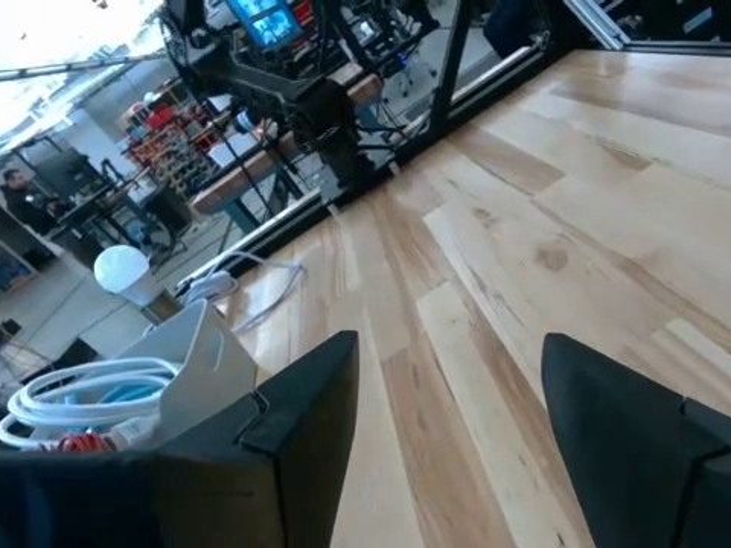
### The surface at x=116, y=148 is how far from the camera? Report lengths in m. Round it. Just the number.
4.56

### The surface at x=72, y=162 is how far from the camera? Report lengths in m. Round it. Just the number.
4.51

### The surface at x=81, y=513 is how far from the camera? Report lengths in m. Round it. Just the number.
0.04

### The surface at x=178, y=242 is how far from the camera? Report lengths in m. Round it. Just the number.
5.11

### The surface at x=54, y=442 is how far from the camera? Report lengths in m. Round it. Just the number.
0.37

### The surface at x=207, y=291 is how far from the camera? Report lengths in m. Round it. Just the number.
0.71

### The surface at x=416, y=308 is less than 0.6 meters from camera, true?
Yes

